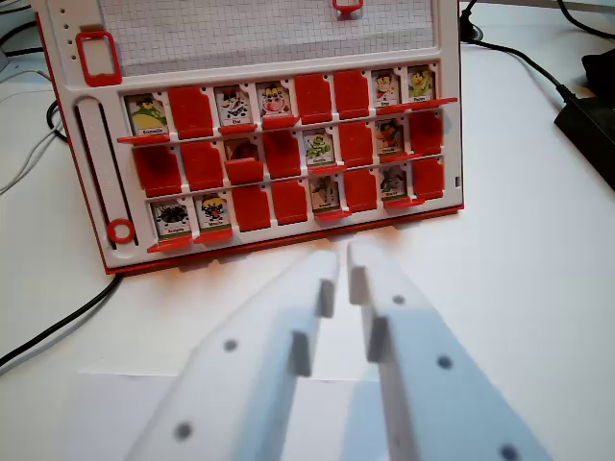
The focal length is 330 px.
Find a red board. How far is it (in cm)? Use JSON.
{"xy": [190, 110], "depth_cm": 24.5}
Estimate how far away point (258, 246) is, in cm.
27.7
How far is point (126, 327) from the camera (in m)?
0.24
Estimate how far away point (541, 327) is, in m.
0.25
